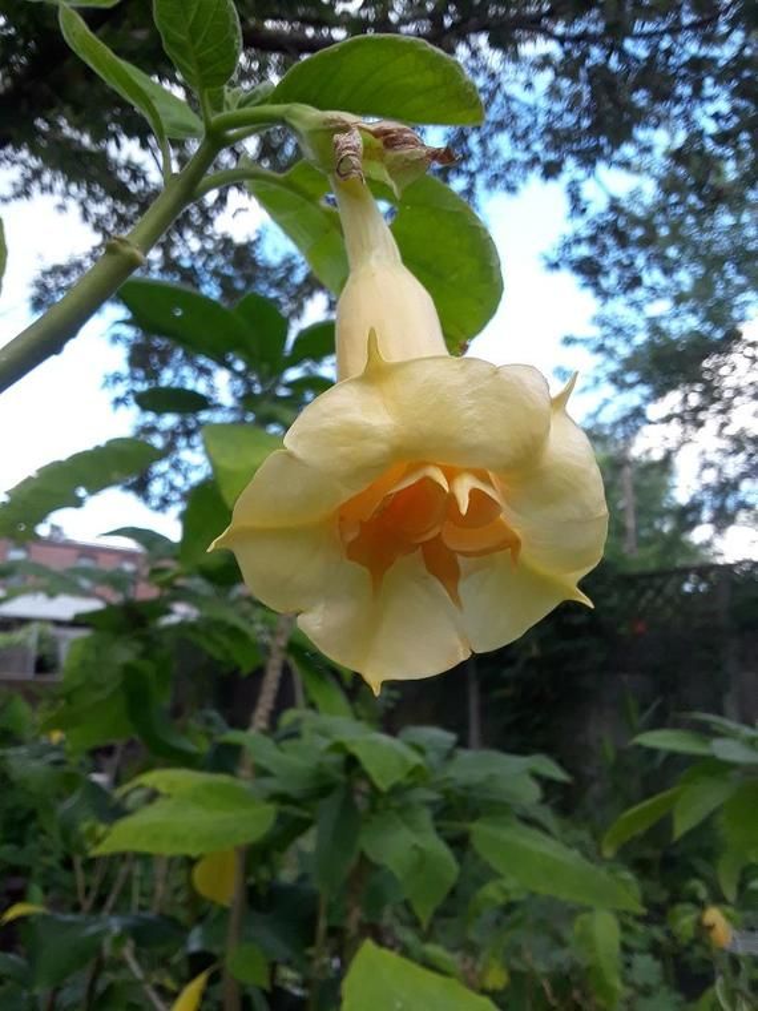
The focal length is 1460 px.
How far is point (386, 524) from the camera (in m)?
0.52
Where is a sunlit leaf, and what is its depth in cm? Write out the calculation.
Position in the image: (383, 80)
Opposite edges: (285, 75), (476, 93)
Apparent size = √((476 − 285)² + (93 − 75)²) = 192 px
Physical size ≈ 7.6 cm
Depth = focal length × physical size / apparent size = 1460 × 7.6 / 192 = 57.8 cm
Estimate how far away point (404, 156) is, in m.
0.56
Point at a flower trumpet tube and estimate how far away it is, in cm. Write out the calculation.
Position in the image: (418, 488)
Opposite edges: (362, 185), (438, 672)
Apparent size = √((438 − 362)² + (672 − 185)²) = 493 px
Physical size ≈ 17.3 cm
Depth = focal length × physical size / apparent size = 1460 × 17.3 / 493 = 51.2 cm
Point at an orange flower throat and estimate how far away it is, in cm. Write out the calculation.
Position in the image: (426, 522)
Opposite edges: (338, 524), (502, 518)
Apparent size = √((502 − 338)² + (524 − 518)²) = 164 px
Physical size ≈ 5.9 cm
Depth = focal length × physical size / apparent size = 1460 × 5.9 / 164 = 52.5 cm
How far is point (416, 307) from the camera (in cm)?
55.7
